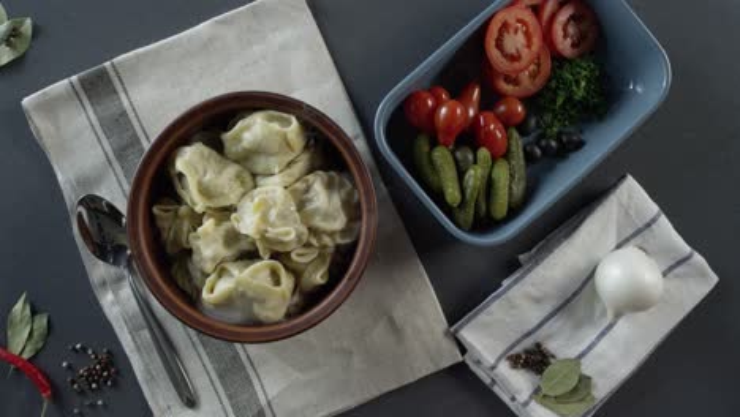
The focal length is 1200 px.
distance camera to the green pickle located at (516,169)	96.8 cm.
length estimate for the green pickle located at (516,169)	6.4 cm.
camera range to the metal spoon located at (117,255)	94.5 cm.
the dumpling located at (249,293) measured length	6.9 cm.
